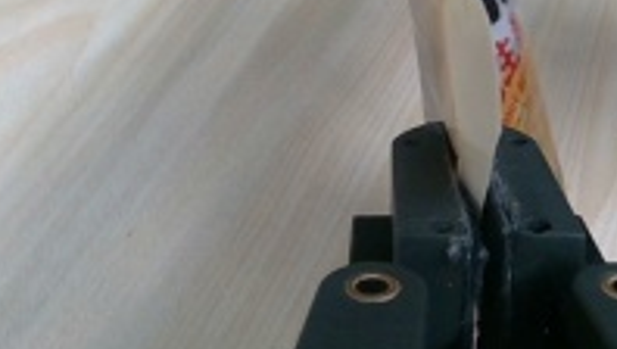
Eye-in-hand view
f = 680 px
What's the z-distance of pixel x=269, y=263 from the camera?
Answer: 18.4 centimetres.
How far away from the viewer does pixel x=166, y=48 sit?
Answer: 21.8 centimetres.
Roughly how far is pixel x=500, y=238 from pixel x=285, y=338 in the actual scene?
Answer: 10.2 centimetres.
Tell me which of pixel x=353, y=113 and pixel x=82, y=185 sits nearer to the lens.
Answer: Pixel x=82, y=185.
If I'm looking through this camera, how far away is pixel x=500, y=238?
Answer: 8.1 centimetres.
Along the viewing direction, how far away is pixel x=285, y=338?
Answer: 17.3 centimetres.
